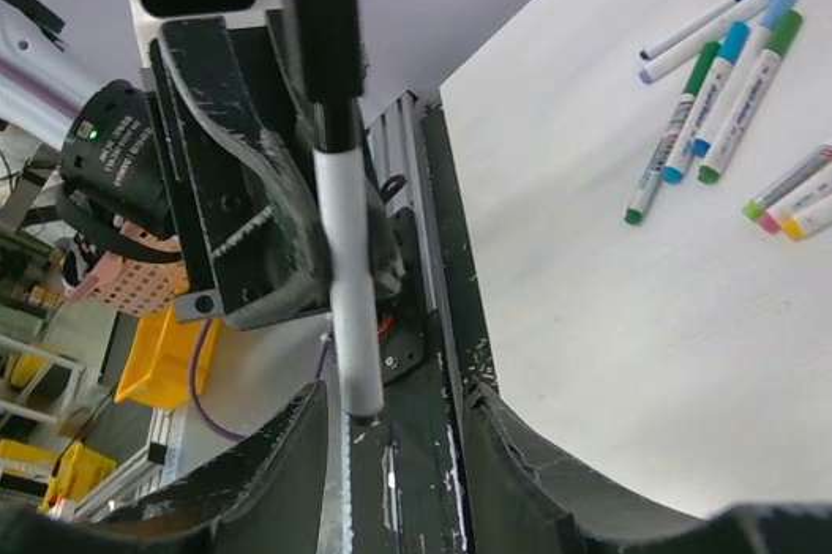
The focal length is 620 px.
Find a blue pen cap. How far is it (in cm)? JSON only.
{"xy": [738, 35], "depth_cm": 41.5}
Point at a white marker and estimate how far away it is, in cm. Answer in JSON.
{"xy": [678, 164], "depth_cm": 40.5}
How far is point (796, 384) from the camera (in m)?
0.306
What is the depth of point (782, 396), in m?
0.308
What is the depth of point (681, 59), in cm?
44.9
